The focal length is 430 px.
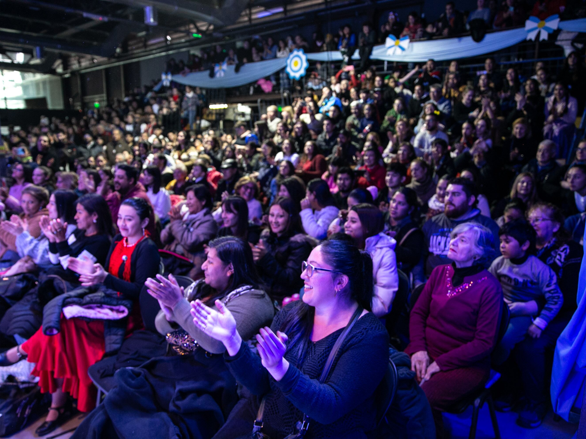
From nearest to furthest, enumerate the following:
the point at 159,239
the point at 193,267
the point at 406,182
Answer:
the point at 193,267, the point at 159,239, the point at 406,182

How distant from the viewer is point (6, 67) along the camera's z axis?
658 inches

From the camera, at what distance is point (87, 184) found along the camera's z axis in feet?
18.0

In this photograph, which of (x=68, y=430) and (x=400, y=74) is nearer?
(x=68, y=430)

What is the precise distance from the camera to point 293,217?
302cm

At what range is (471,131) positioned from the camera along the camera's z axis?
5.06 m

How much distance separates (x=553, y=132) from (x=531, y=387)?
3518 mm

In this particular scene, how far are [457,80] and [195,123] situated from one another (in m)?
7.63

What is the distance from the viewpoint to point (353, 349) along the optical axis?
52.7 inches

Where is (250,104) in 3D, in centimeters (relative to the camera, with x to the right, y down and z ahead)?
(-117, -319, 1181)

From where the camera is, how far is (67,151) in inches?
412

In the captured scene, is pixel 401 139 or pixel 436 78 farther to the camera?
pixel 436 78

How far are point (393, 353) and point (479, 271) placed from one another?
688mm

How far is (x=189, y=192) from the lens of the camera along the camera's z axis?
3.58m

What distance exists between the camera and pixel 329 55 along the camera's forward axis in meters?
9.20

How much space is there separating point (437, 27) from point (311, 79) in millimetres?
2572

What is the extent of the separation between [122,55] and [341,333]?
57.1ft

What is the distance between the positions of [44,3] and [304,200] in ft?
34.7

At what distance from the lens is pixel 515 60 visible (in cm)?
676

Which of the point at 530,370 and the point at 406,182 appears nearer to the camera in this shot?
the point at 530,370

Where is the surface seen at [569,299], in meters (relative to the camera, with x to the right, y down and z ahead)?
(1.57, 0.45, 2.43)

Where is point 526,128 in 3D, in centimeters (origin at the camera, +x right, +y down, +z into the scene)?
(260, -102, 476)

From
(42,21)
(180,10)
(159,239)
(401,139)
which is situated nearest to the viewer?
(159,239)
